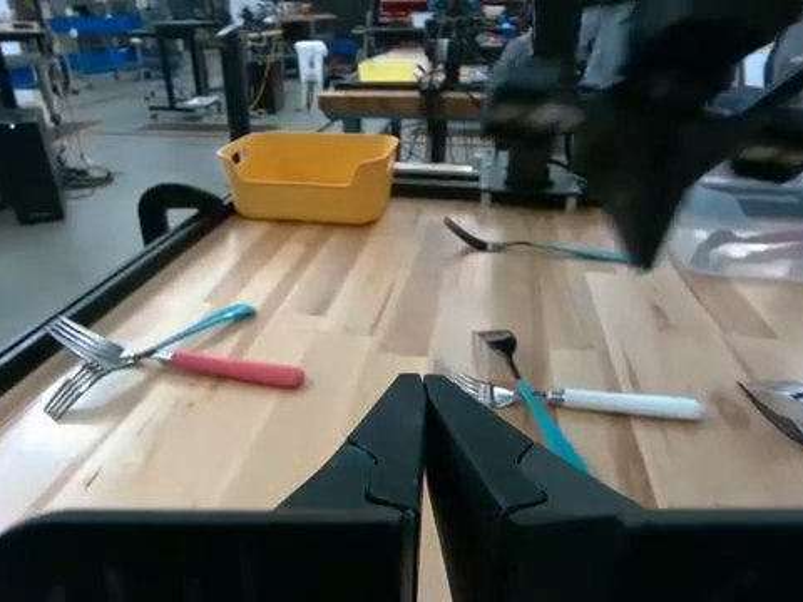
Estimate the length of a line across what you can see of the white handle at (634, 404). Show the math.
Physical size ≈ 8.6 cm
Edge pixels: (560, 398), (704, 410)
Size in the image = √((704 − 560)² + (410 − 398)²) = 144 px
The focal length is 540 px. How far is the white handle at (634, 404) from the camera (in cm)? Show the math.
Depth = focal length × physical size / size in the image = 540 × 8.6 / 144 = 32.2 cm
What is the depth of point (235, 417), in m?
0.34
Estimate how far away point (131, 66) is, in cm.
585.9
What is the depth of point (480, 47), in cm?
186.6
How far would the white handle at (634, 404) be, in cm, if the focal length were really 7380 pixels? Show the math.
Depth = focal length × physical size / size in the image = 7380 × 8.6 / 144 = 440.8 cm
